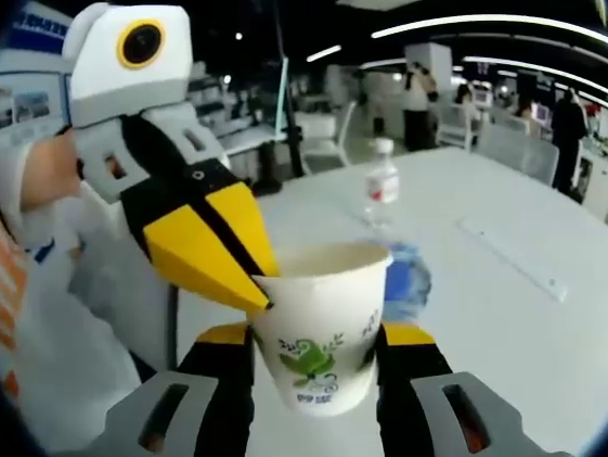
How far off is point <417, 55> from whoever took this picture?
2809 millimeters
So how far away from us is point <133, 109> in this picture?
87 millimeters
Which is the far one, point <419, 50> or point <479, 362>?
Point <419, 50>
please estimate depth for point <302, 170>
863 millimeters
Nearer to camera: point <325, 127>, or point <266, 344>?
Point <266, 344>
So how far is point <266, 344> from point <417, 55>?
4556 millimeters
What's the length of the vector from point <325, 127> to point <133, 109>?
2034 millimeters
